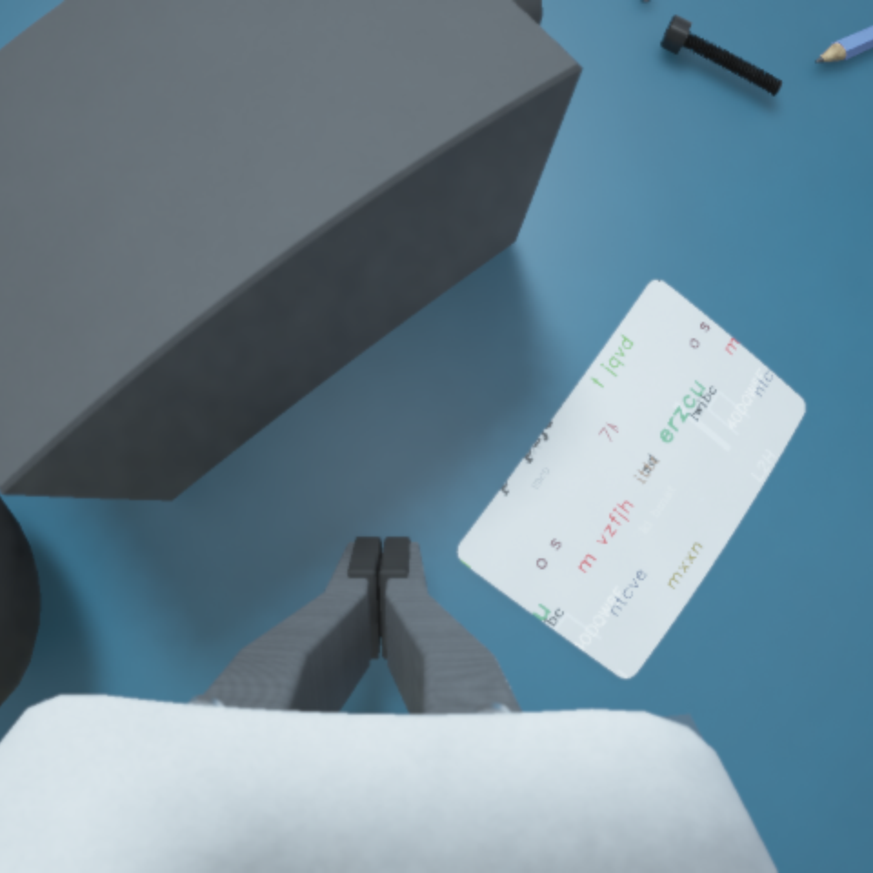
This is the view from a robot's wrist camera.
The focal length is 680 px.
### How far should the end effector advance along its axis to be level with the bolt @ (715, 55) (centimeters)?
Still 5 cm.

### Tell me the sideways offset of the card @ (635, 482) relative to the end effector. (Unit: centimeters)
6 cm to the right, approximately.

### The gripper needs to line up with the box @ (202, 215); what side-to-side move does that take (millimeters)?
It's 21 mm to the left.

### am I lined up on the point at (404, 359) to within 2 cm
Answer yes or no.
no

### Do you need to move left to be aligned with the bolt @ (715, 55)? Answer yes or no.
no

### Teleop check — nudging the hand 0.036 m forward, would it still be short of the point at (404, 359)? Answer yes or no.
no

